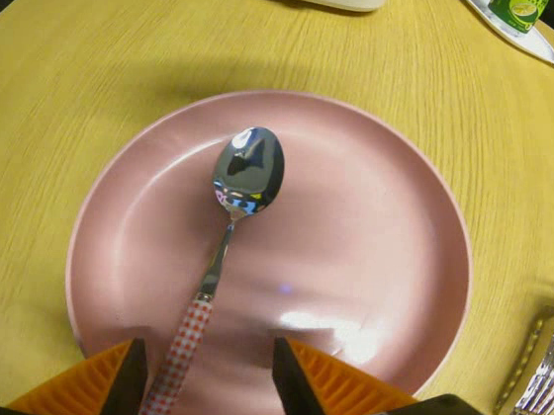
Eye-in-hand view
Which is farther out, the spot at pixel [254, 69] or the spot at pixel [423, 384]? spot at pixel [254, 69]
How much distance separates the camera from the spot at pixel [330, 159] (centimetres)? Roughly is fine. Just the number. 18
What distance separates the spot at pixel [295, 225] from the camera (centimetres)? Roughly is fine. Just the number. 17
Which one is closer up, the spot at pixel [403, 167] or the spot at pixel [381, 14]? spot at pixel [403, 167]
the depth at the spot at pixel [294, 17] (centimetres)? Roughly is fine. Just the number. 23
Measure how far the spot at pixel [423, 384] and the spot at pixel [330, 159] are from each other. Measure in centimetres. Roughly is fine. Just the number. 15
